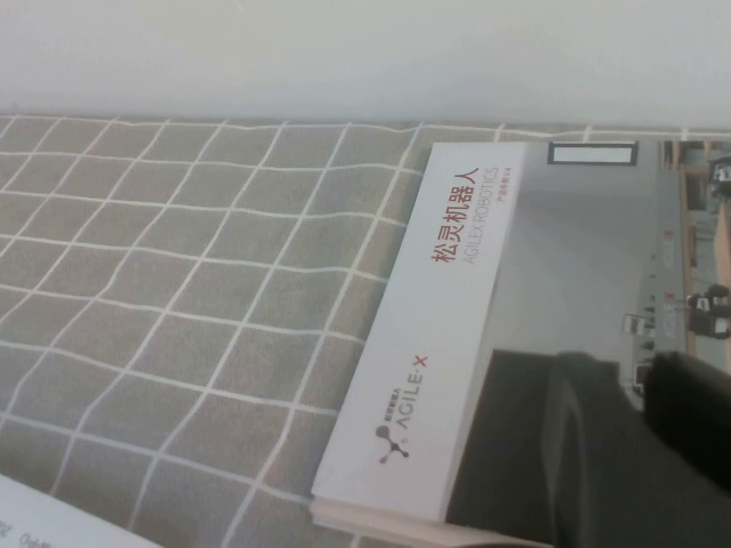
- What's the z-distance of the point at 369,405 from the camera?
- 293 mm from the camera.
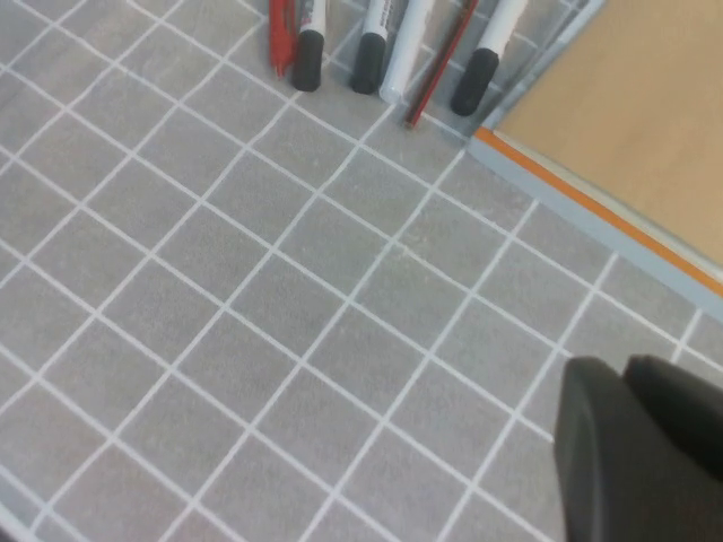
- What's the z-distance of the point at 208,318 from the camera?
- 331 mm from the camera.
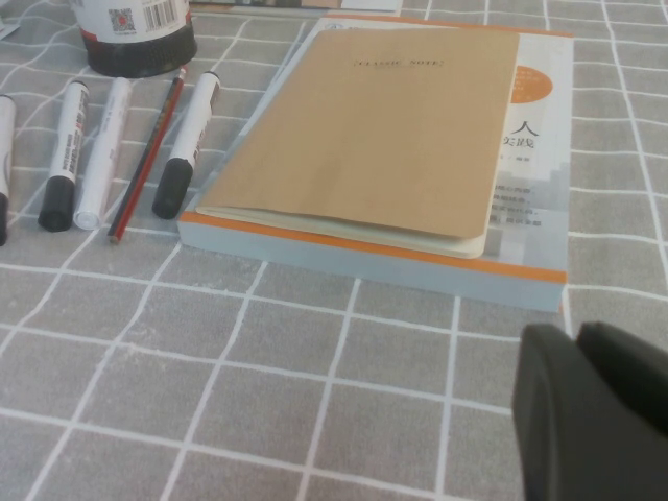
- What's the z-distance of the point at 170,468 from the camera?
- 234 mm from the camera.
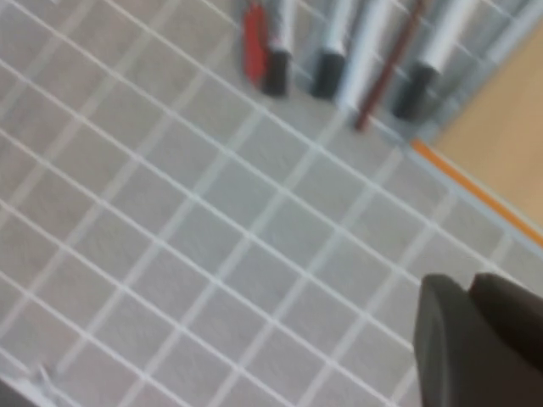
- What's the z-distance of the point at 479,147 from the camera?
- 327 mm from the camera.
